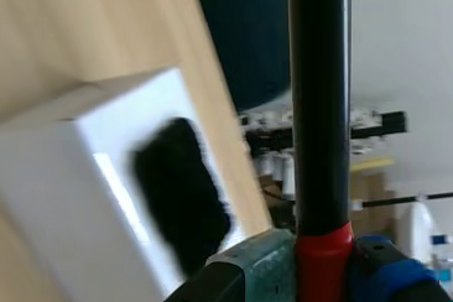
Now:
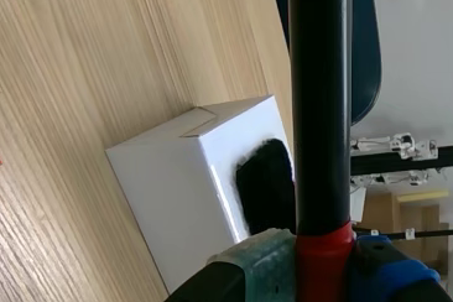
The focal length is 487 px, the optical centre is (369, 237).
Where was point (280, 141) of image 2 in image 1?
[187, 120]
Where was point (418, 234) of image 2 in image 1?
[366, 204]
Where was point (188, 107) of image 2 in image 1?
[75, 83]
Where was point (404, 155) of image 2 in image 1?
hidden
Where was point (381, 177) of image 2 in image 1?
hidden
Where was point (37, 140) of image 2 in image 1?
out of view
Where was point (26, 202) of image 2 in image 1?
out of view
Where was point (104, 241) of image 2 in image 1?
out of view
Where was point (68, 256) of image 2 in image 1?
out of view
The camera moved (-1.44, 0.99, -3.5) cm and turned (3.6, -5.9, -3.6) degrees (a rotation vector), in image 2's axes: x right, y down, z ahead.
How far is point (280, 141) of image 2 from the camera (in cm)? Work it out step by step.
In image 1: (187, 120)
Lens distortion: small
Without the rotation = (187, 120) rotated by (-3.6, 5.9, 3.6) degrees = (251, 146)
Parallax in x = 251 - 280 = -29 px
Pixels from centre = 251 - 369 = -118 px
Depth = (focal length * move right - pixels from centre * move ahead) / parallax = (487 * (-1.44) - (-118) * (-3.5)) / (-29) = (-701.28 - 413) / (-29) = -1114.28 / (-29) = 38.4 cm
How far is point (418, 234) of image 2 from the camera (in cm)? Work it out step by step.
In image 1: (366, 204)
Lens distortion: small
Without the rotation = (366, 204) rotated by (-3.6, 5.9, 3.6) degrees = (417, 236)
Parallax in y = 236 - 234 = 2 px, too small to triangulate
Depth: about 194.6 cm
